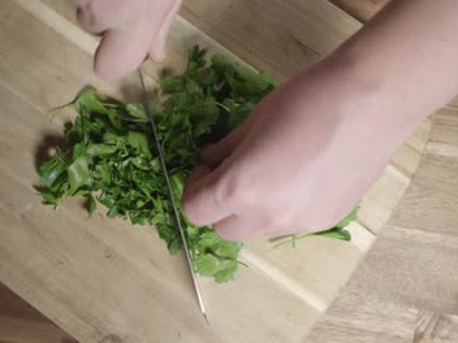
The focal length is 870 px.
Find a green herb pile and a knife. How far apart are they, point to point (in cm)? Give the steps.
Green herb pile: pixel (135, 164), depth ≈ 62.8 cm
Knife: pixel (172, 195), depth ≈ 61.8 cm
Gap across the image ≈ 3.5 cm
Depth gap = 62.8 − 61.8 = 1.0 cm
Total distance = √(gap across the image² + depth gap²) = √(3.5² + 1.0²) = 3.6 cm
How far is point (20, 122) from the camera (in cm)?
66.7
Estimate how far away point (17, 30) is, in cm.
67.4
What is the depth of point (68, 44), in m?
0.669
